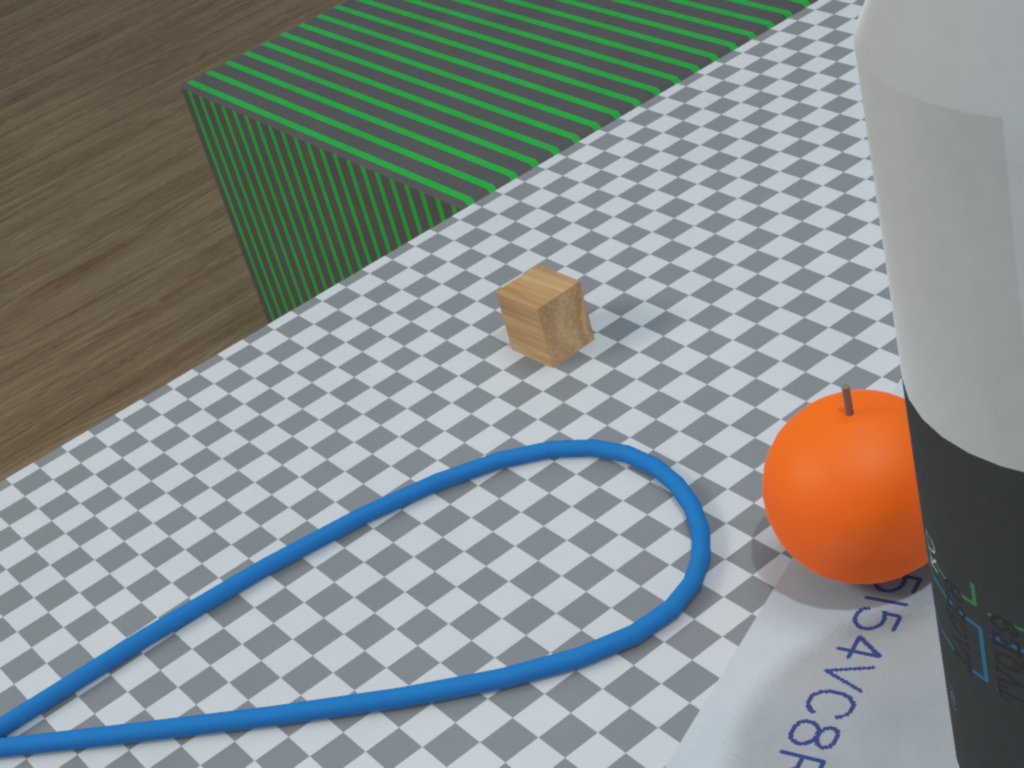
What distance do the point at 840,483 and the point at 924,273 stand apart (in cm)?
19.6

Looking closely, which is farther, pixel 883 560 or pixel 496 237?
pixel 496 237

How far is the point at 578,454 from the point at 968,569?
0.280 m

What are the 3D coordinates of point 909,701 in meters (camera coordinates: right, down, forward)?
(0.113, 0.091, 0.516)

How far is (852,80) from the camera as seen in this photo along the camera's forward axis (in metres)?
0.841

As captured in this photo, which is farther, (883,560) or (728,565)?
(728,565)

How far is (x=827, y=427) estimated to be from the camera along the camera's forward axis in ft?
1.766

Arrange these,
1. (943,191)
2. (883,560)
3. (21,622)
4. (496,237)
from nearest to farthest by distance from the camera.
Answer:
1. (943,191)
2. (883,560)
3. (21,622)
4. (496,237)

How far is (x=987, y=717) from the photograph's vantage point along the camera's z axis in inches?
15.77

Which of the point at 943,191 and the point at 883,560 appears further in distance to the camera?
the point at 883,560

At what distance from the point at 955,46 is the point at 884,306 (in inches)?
15.04

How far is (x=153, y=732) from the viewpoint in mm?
576

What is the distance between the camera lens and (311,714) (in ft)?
1.856

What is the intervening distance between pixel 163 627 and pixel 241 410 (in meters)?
0.134

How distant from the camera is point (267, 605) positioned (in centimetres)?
62.3

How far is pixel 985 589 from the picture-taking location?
37.5 centimetres

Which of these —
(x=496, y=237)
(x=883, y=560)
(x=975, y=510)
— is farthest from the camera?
(x=496, y=237)

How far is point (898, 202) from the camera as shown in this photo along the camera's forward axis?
1.106ft

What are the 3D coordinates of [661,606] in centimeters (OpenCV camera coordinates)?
(4.7, 7.0, 56.5)

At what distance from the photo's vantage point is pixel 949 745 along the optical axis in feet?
1.638

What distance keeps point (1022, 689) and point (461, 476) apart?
0.298m

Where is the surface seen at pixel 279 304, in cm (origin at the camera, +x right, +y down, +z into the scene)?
(-25.8, -8.8, 200.3)

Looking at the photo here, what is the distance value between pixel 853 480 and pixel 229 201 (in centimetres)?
150.8
